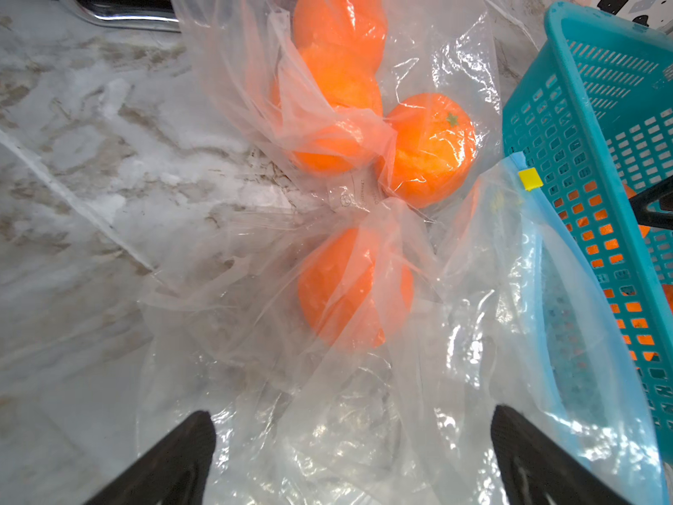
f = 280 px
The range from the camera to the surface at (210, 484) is 156 millimetres.
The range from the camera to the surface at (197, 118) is 210 millimetres.
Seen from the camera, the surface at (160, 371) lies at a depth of 164 millimetres.
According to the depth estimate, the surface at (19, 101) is 181 millimetres from the camera.
